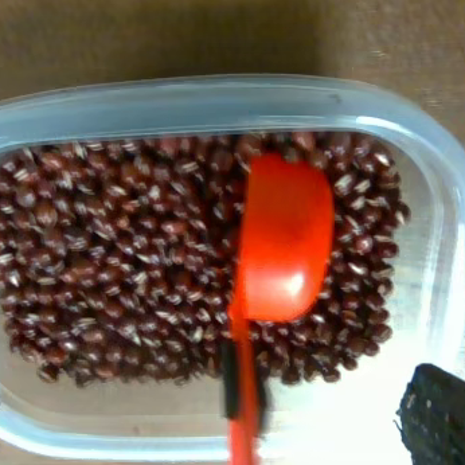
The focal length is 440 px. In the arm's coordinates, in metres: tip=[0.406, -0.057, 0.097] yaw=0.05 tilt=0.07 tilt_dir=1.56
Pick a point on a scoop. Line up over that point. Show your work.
Scoop: pixel (288, 221)
Where the gripper would land: (202, 263)
Offset right in the image ~ 0.025 m
Offset up in the image ~ 0.021 m
Image right, in the arm's axes = (cos(yaw), sin(yaw)) = (cos(0.05), sin(0.05)) = (0.999, 0.050)
Image up, in the arm's axes = (-sin(yaw), cos(yaw)) = (-0.050, 0.999)
Move = offset right * image right + offset up * image up = 0.025 * (0.999, 0.050) + 0.021 * (-0.050, 0.999) = (0.024, 0.022) m
Goal = tip + move = (0.406, -0.057) + (0.024, 0.022) = (0.430, -0.035) m
Length of the move = sqrt(0.024**2 + 0.022**2) = 0.033 m
Lined up before the move (within 0.02 m)? 0.033 >= 0.02, so no
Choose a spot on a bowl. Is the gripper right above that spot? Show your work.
Bowl: pixel (153, 422)
Where the gripper would land: (202, 263)
Offset right in the image ~ -0.017 m
Offset up in the image ~ -0.051 m
Image right, in the arm's axes = (cos(yaw), sin(yaw)) = (cos(0.05), sin(0.05)) = (0.999, 0.050)
Image up, in the arm's axes = (-sin(yaw), cos(yaw)) = (-0.050, 0.999)
Move = offset right * image right + offset up * image up = -0.017 * (0.999, 0.050) + (-0.051) * (-0.050, 0.999) = (-0.014, -0.052) m
Goal = tip + move = (0.406, -0.057) + (-0.014, -0.052) = (0.392, -0.109) m
Length of the move = sqrt((-0.014)**2 + (-0.052)**2) = 0.054 m
Lined up (within 0.02 m)? 0.054 >= 0.02, so no
